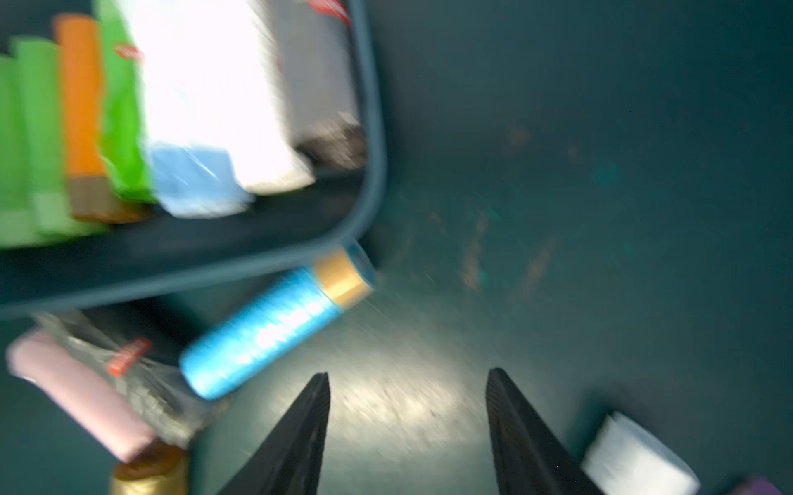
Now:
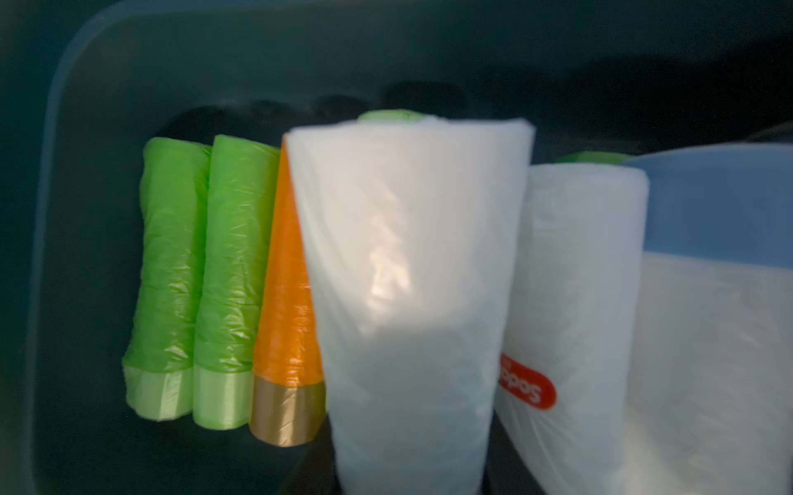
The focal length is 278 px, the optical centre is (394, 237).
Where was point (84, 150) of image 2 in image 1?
out of view
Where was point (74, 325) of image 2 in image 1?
out of view
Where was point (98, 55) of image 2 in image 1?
out of view
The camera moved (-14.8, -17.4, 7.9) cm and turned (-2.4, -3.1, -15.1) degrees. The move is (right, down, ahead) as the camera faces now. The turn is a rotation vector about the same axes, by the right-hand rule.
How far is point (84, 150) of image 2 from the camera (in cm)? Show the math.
Match in image 1: out of view, so can't triangulate
Depth by eye ≈ 12.8 cm
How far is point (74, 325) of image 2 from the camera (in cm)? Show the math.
Match in image 1: out of view, so can't triangulate
Depth by eye ≈ 13.2 cm
